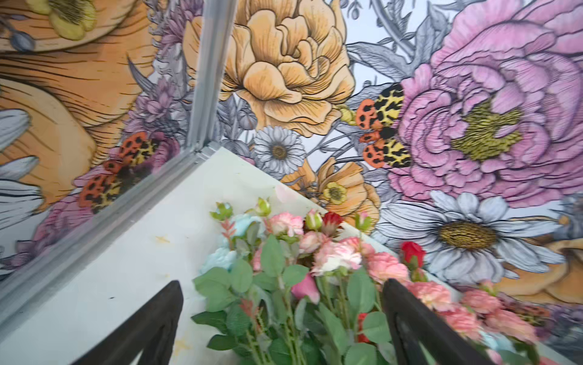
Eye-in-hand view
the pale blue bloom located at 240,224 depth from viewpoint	31.2 centimeters.
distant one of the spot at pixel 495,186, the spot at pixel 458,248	The spot at pixel 458,248.
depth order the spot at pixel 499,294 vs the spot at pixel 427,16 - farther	The spot at pixel 499,294.
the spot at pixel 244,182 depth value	45.0 centimeters.
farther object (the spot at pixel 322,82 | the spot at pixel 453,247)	The spot at pixel 453,247.
